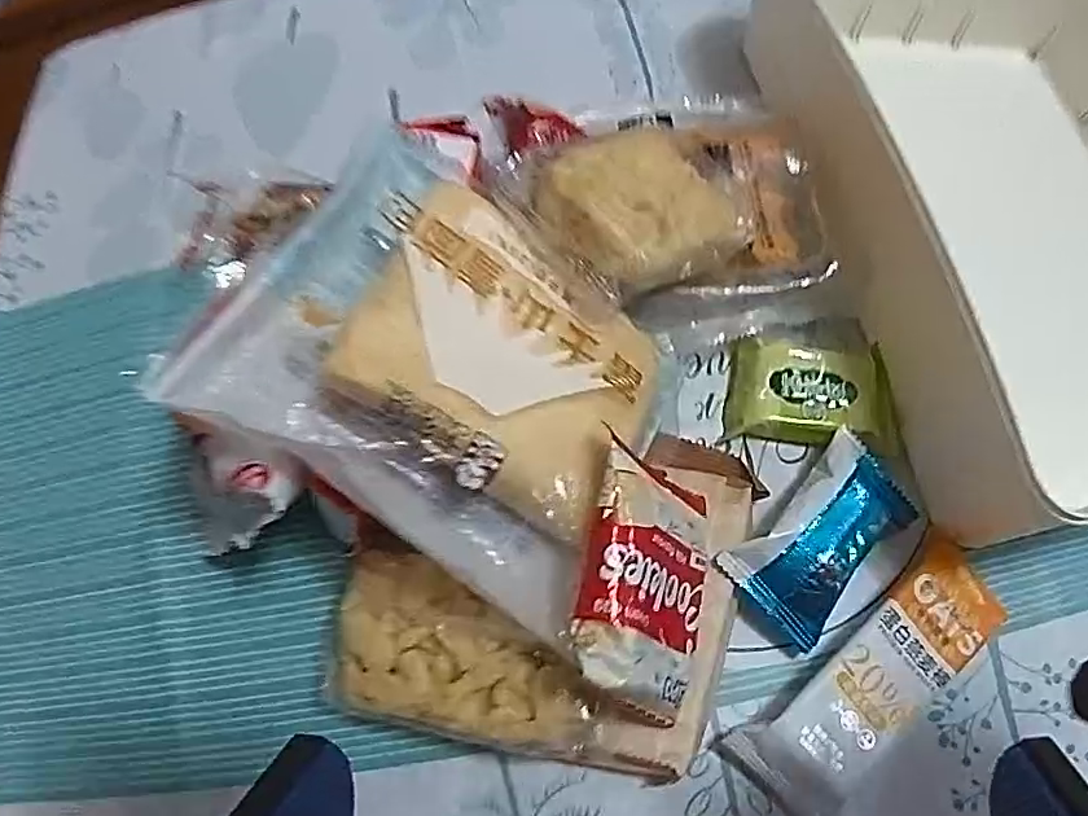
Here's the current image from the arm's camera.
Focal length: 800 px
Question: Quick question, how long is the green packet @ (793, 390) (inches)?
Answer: close to 2.7 inches

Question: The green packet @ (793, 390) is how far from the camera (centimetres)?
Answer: That's 31.5 centimetres.

